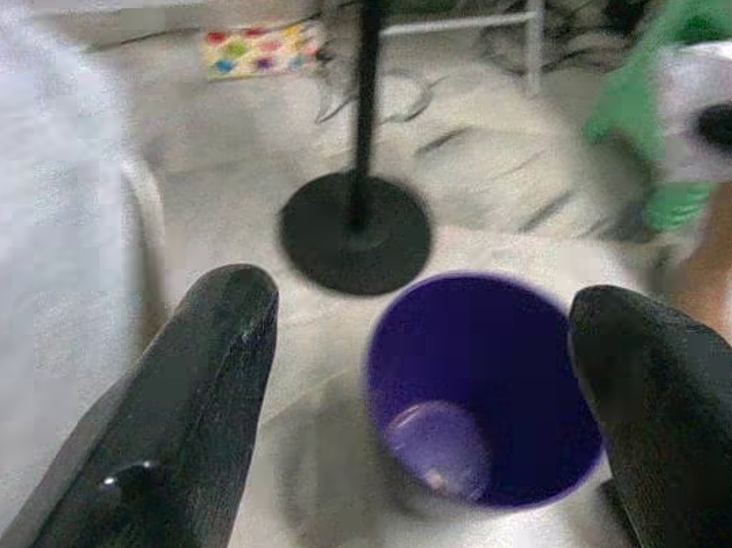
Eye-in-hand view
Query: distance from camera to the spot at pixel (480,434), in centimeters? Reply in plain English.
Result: The spot at pixel (480,434) lies at roughly 81.7 cm from the camera.
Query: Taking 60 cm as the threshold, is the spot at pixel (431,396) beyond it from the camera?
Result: yes
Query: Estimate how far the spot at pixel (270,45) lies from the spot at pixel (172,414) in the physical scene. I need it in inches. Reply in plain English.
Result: The estimated distance from the spot at pixel (270,45) to the spot at pixel (172,414) is 53.2 in.
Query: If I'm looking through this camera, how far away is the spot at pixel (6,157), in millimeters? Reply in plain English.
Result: The distance between the lens and the spot at pixel (6,157) is 163 mm.
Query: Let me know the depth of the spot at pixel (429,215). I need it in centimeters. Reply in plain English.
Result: The z-distance from the camera to the spot at pixel (429,215) is 103.1 cm.
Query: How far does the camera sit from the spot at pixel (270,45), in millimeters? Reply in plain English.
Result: The estimated depth of the spot at pixel (270,45) from the camera is 1284 mm.
